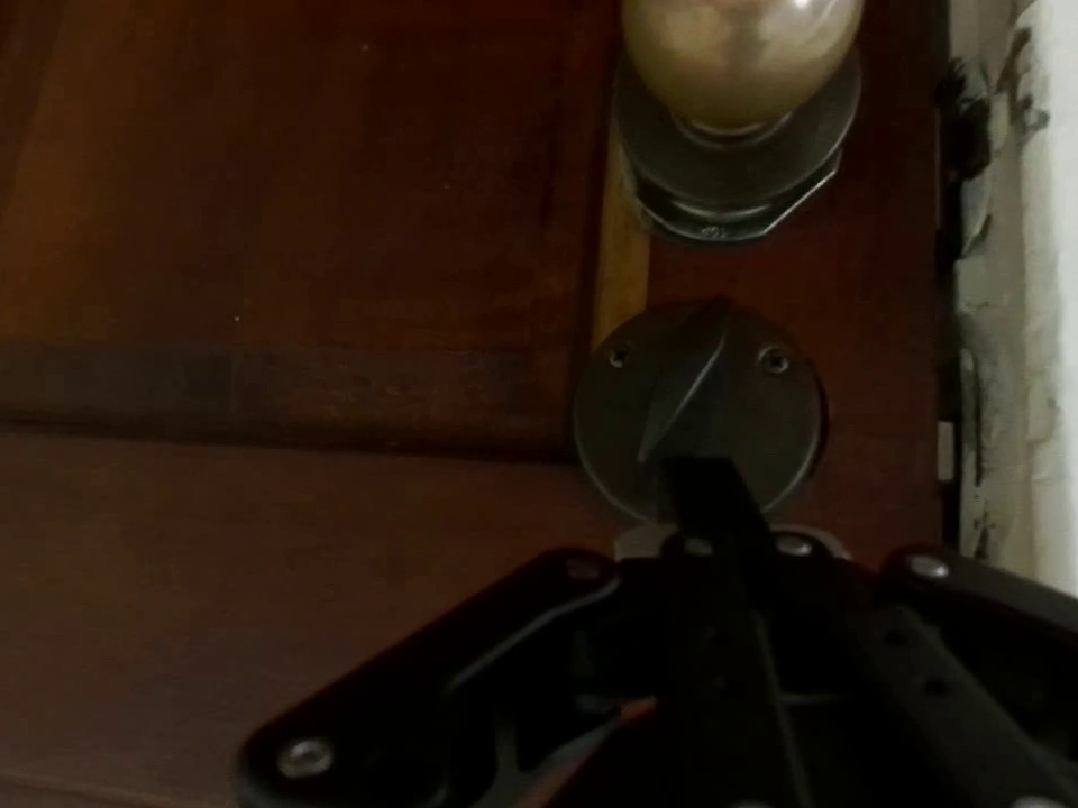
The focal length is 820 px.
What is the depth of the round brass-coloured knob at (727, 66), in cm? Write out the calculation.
True span ≈ 4.4 cm
Edges: (636, 66), (839, 66)
Span in the image = 839 - 636 = 203 px
Depth = focal length · true span / span in the image = 820 · 4.4 / 203 = 17.8 cm
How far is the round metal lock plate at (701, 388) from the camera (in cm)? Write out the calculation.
True span ≈ 6.2 cm
Edges: (572, 419), (822, 399)
Span in the image = √((822 - 572)² + (419 - 399)²) = 251 px
Depth = focal length · true span / span in the image = 820 · 6.2 / 251 = 20.3 cm
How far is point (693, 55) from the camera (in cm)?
17.5
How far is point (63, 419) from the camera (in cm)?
27.7
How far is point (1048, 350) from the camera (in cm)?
17.3
